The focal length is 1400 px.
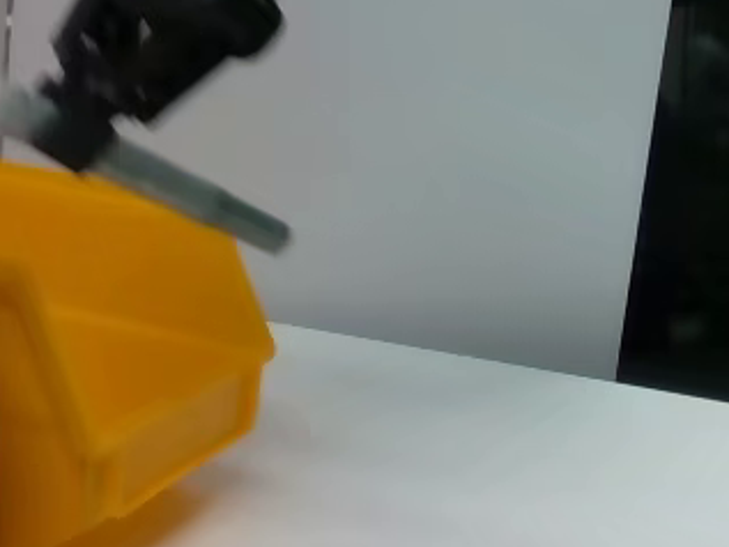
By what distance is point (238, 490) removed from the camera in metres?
0.615

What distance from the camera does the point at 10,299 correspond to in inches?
19.20

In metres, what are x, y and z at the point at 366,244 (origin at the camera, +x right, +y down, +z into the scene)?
(0.001, -0.018, 0.879)

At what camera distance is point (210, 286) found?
0.608 meters

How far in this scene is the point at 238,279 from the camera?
60.6 cm

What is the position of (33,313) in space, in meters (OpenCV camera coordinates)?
(-0.112, 0.013, 0.485)

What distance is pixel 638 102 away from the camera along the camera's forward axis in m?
0.840

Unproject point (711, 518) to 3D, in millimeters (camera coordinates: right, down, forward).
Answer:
(156, 110, 634)

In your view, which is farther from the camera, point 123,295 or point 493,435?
point 493,435

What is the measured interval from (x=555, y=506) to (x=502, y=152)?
0.287 metres

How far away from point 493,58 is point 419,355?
0.185m

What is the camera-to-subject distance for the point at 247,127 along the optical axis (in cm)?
87.0

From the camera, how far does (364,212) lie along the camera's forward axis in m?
0.874

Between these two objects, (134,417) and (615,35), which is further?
(615,35)

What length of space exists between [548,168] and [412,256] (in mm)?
101

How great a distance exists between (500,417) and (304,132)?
0.234m

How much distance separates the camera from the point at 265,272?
0.890 meters

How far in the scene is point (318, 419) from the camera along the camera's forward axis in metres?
0.707

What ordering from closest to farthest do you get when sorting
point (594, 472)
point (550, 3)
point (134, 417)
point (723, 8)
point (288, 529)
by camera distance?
1. point (134, 417)
2. point (288, 529)
3. point (594, 472)
4. point (550, 3)
5. point (723, 8)

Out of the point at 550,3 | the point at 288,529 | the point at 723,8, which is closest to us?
the point at 288,529

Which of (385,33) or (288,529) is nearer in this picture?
(288,529)

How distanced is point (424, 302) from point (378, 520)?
11.78 inches

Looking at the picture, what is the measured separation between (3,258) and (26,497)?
8.7 centimetres
